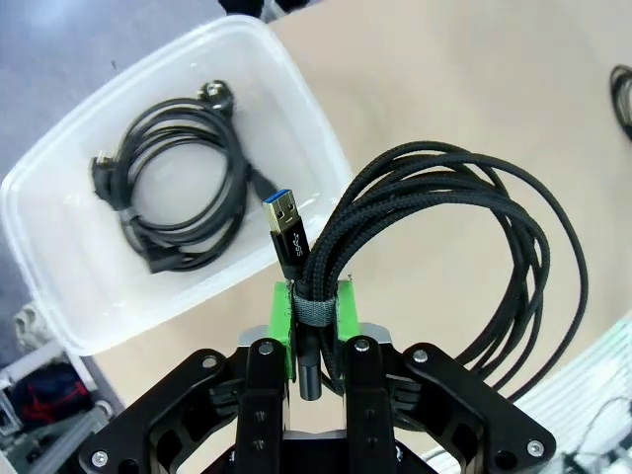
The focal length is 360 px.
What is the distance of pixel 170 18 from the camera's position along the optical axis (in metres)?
1.174

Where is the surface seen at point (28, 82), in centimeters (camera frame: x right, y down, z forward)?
(-137.1, -76.4, 117.8)

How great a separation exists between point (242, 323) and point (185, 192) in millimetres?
166

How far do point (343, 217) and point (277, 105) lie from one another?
26.5 cm

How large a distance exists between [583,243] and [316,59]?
1.429 feet

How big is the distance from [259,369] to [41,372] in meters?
1.723

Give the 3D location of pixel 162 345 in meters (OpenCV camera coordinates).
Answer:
(-0.194, 0.130, 0.413)

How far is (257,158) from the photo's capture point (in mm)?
374

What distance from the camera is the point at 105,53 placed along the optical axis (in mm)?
1184

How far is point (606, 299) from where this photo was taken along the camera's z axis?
1.374 ft

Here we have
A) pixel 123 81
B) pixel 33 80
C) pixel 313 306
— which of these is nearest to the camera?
pixel 313 306

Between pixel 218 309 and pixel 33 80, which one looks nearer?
pixel 218 309

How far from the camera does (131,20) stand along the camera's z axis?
46.05 inches

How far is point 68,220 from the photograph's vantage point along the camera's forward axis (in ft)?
1.201

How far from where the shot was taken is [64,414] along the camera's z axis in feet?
3.963

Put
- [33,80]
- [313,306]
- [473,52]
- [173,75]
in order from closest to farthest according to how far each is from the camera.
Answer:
[313,306] → [173,75] → [473,52] → [33,80]

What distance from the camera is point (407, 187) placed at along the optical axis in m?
0.132

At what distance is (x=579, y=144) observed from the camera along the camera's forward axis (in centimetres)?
39.3

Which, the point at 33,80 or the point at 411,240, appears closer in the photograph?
the point at 411,240

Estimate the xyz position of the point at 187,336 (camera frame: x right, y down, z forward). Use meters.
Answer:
(-0.158, 0.115, 0.412)

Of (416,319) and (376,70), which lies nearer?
(376,70)

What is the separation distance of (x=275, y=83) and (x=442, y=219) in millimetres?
243

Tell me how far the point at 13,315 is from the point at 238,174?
168.9 cm
